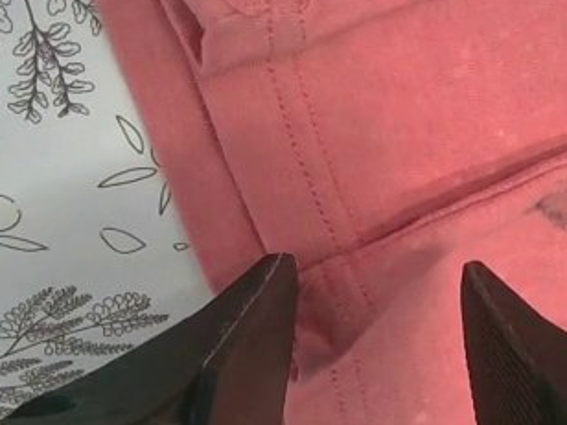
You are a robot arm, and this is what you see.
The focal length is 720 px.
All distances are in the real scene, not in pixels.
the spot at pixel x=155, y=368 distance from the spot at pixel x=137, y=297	7 centimeters
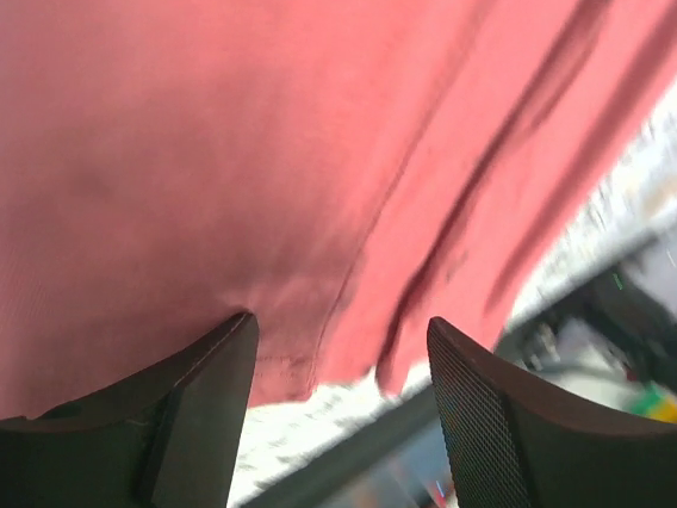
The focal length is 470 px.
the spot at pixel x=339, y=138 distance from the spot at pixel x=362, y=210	3 centimeters
